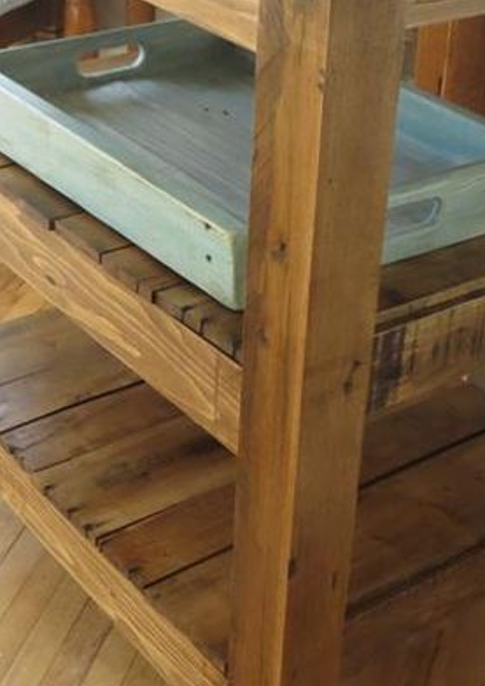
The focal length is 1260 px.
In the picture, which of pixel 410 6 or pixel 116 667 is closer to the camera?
pixel 410 6

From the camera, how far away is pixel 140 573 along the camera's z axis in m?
1.22

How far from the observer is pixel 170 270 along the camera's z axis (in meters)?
1.07

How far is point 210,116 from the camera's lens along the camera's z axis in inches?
49.6

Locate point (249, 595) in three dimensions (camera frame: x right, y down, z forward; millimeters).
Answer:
(6, 199, 1025)

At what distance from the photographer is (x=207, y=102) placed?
129 centimetres

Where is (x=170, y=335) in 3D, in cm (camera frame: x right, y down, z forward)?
(-6, -1, 103)

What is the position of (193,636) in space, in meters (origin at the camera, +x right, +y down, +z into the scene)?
(-0.04, 0.26, 1.15)

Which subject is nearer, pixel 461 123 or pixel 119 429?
pixel 461 123

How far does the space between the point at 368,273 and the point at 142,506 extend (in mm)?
515

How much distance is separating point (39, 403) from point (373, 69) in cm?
77

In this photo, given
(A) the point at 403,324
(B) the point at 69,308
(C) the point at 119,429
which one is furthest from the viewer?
(C) the point at 119,429

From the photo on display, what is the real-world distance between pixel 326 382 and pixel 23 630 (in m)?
0.73

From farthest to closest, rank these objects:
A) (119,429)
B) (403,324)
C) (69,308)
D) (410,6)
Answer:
(119,429), (69,308), (403,324), (410,6)

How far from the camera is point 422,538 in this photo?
1.26 m

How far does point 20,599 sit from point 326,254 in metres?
0.84

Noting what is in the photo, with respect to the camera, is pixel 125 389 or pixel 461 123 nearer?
pixel 461 123

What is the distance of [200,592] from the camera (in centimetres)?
120

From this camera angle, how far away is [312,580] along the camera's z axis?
1.00 meters

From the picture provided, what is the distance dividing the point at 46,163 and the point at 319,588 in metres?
0.47

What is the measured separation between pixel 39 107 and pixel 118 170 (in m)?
0.15

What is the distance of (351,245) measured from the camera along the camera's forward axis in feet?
2.79

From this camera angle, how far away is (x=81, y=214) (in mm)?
1167
